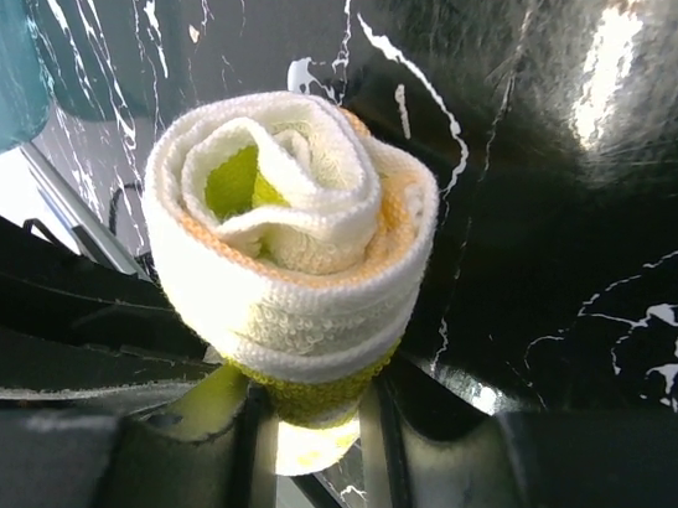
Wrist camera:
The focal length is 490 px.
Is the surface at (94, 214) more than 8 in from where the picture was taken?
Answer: Yep
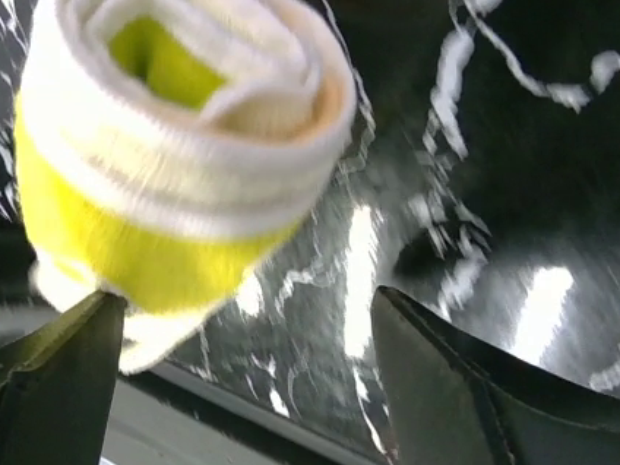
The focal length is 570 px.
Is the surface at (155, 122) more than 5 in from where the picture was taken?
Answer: Nope
